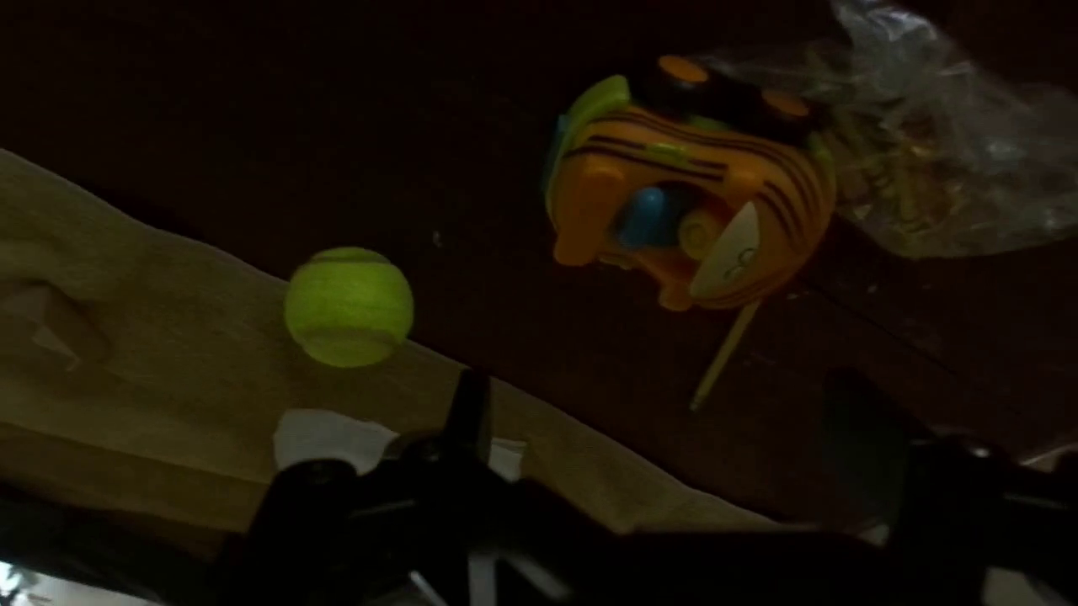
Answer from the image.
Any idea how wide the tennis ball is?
6.0 cm
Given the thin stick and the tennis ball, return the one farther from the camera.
The thin stick
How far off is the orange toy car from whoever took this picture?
22.7 cm
